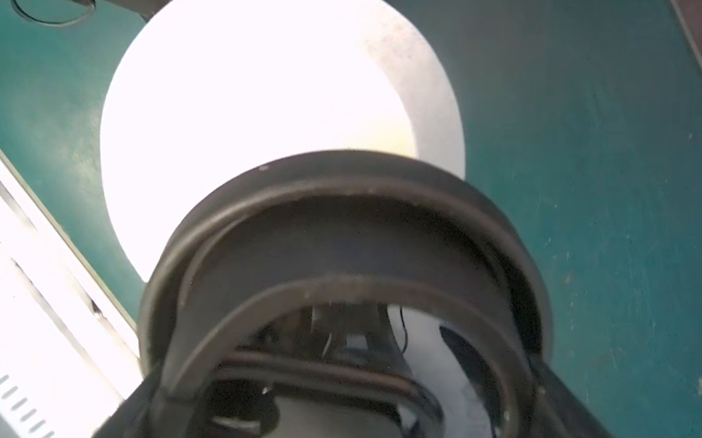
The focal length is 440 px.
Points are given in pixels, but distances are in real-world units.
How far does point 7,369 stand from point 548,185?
436mm

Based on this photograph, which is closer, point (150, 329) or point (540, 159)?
point (150, 329)

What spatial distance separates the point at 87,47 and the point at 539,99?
0.325 m

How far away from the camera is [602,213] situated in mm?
331

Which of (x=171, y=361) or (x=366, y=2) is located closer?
(x=171, y=361)

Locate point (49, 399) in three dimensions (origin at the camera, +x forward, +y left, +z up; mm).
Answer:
(362, 240, -131)

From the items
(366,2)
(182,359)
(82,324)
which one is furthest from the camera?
(82,324)

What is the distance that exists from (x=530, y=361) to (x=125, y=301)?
1.077ft

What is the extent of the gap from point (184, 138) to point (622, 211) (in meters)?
0.316

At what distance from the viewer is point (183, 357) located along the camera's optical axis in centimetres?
7.9

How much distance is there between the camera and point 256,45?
0.424 feet

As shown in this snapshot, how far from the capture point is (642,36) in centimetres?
29.9

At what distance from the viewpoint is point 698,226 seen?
13.18 inches

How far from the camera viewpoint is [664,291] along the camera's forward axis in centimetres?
34.7

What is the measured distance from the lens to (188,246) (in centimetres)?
8.6

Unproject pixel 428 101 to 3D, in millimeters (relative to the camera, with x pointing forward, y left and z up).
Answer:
(142, -26, 37)

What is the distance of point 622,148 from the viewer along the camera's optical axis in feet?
1.047
